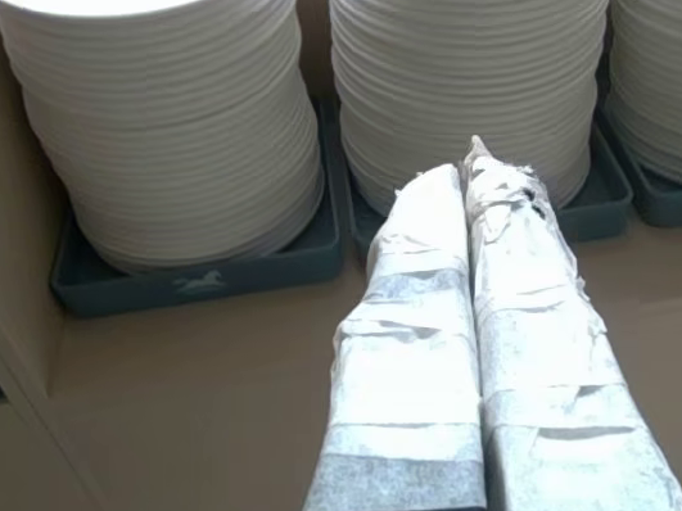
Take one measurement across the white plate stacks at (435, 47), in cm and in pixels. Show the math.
True span ≈ 22.5 cm
Endpoints: (331, 57), (605, 31)
Span in pixels = sqrt((605 - 331)^2 + (57 - 31)^2) = 275 px
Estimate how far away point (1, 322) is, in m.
0.62
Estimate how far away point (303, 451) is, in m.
0.78
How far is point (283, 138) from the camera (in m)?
0.70
